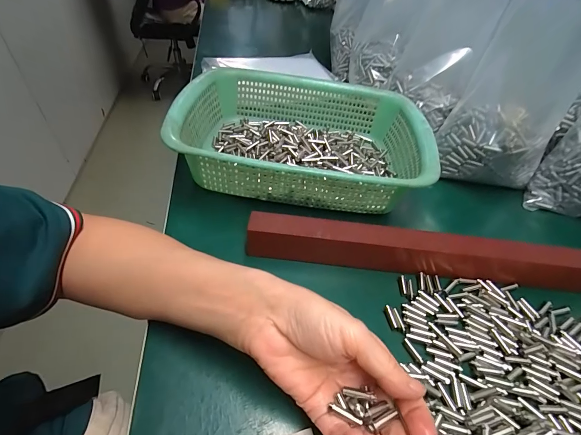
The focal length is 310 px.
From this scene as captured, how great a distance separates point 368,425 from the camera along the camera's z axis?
18.1cm

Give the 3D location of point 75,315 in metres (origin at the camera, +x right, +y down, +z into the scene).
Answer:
(-0.405, 0.185, 0.587)

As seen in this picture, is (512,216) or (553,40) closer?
(553,40)

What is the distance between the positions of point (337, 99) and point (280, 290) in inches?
13.70

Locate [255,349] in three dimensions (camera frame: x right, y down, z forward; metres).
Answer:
(-0.022, 0.082, 0.195)

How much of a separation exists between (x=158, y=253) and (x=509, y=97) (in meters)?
0.47

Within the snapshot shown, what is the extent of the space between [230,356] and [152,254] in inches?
3.91

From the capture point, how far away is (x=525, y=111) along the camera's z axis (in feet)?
1.36

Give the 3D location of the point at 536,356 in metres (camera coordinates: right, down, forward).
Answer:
(0.201, 0.114, 0.254)

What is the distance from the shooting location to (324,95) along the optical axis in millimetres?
460

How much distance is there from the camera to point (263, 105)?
1.565ft

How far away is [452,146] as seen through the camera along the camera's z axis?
41.3 cm

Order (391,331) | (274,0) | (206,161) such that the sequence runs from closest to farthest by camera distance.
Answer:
(391,331) < (206,161) < (274,0)

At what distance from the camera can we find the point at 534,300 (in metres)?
0.30

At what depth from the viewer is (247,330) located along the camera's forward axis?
0.654 ft

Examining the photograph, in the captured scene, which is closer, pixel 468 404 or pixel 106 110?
pixel 468 404

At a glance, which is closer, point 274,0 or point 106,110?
point 274,0

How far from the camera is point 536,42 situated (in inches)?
14.62

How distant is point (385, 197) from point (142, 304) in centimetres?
25.3

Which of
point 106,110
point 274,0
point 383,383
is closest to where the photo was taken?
point 383,383

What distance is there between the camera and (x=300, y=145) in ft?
1.26

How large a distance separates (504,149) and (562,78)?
0.420 ft

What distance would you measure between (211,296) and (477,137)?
36.7cm
